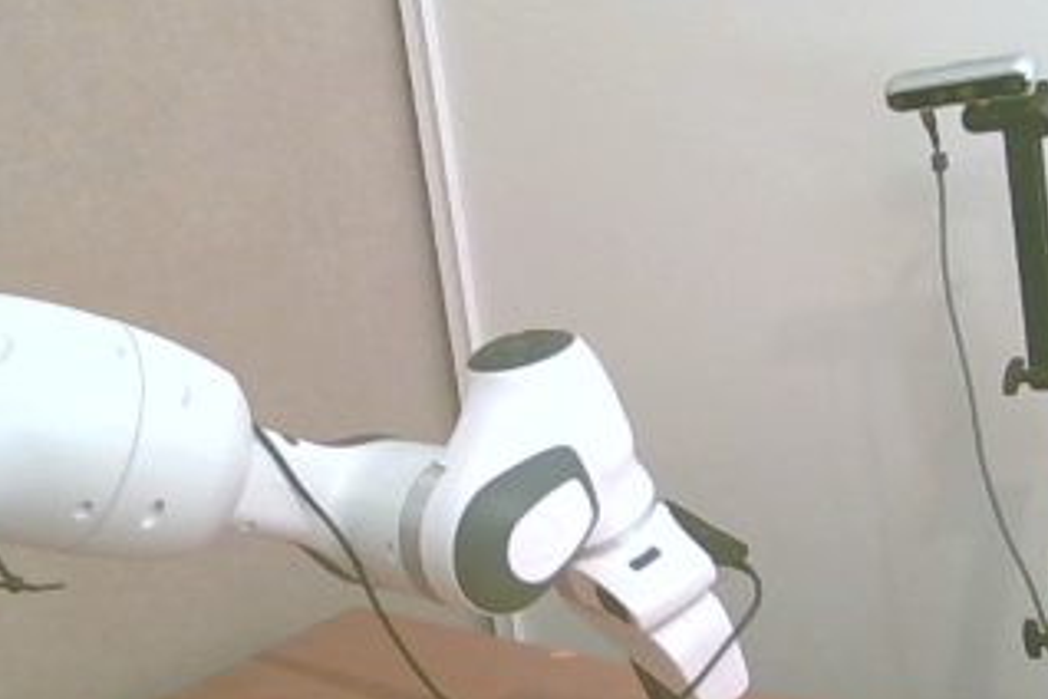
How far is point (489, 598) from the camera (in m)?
0.734
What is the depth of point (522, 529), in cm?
72.8
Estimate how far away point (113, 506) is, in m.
0.561
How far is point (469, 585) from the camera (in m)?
0.728
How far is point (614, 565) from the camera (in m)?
0.814
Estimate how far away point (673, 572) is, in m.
0.800
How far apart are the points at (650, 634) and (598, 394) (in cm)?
15.2
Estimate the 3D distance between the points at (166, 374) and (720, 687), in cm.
41.2
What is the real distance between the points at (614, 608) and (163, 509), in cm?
32.9
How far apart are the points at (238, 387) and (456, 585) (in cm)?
19.1
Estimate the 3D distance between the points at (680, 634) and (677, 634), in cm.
0.2
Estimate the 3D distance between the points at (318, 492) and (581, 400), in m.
0.167
